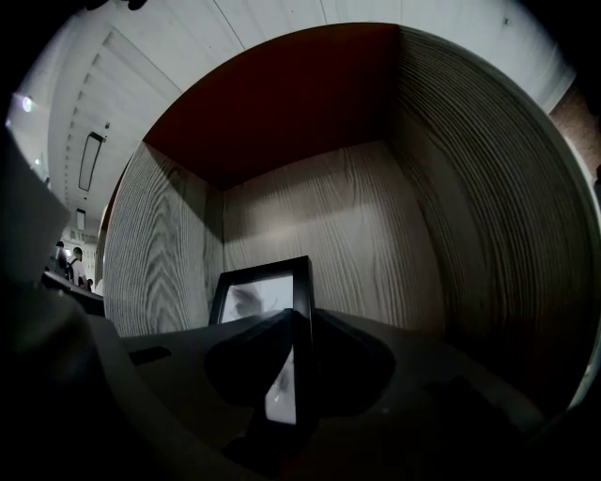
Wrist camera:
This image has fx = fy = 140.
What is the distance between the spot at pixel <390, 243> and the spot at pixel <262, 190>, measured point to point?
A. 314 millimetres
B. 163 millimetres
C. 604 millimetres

B

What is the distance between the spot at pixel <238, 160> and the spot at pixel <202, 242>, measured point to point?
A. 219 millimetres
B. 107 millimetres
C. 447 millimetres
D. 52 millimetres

B

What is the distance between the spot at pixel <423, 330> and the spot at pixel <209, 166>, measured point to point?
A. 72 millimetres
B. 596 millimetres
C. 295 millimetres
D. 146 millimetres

C

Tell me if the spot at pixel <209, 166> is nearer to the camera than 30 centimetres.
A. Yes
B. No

A

